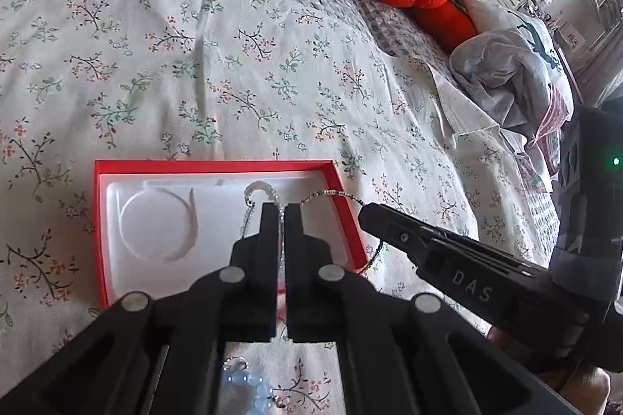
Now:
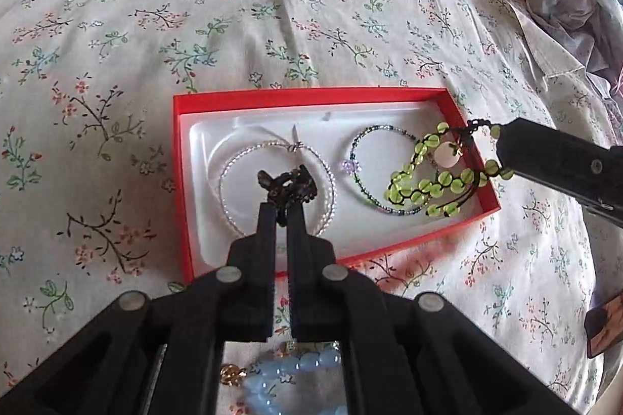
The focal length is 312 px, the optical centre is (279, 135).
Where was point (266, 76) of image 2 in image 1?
[175, 137]
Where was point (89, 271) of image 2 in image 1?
[26, 295]
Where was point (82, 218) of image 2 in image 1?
[19, 249]
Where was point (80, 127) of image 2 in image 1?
[17, 168]
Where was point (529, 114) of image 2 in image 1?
[429, 172]
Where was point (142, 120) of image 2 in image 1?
[69, 169]
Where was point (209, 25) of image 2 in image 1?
[133, 80]
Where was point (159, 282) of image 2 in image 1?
[81, 307]
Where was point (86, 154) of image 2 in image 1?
[22, 194]
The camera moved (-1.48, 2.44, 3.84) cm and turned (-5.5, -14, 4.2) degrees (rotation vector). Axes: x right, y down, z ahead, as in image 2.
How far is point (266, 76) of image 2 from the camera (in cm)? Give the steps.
Same point in image 1: (175, 137)
Lens distortion: small
With the camera's turn undone = (175, 137) rotated by (5.5, 14, -4.2) degrees = (254, 112)
Disparity in y = 112 - 76 = 36 px
Pixels from centre = 112 - 135 = -23 px
Depth = (focal length * move down - pixels from centre * move ahead) / disparity = (312 * 2.44 - (-23) * 3.84) / 36 = (761.28 - (-88.32)) / 36 = 849.6 / 36 = 23.6 cm
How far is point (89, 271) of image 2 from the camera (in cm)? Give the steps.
Same point in image 1: (26, 295)
Lens distortion: too large to triangulate
Depth by eye: about 13.5 cm
